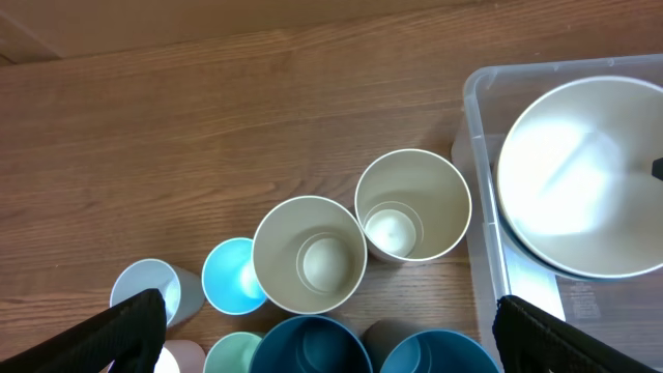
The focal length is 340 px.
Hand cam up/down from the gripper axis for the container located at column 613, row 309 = Down.
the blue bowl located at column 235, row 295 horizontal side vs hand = Left.
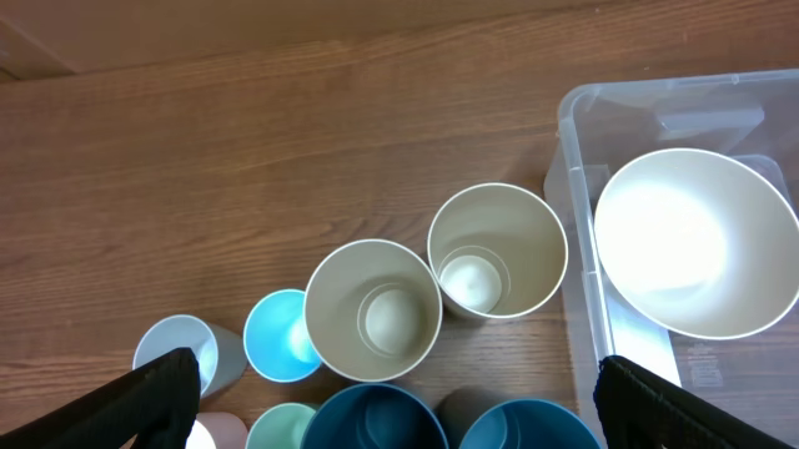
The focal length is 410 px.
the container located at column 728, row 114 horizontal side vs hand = Right.
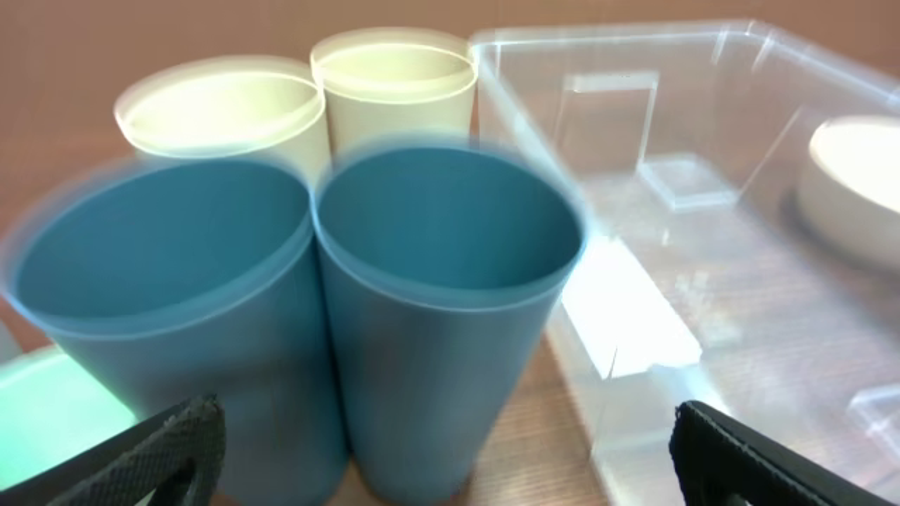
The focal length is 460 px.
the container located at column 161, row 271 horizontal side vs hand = Left.
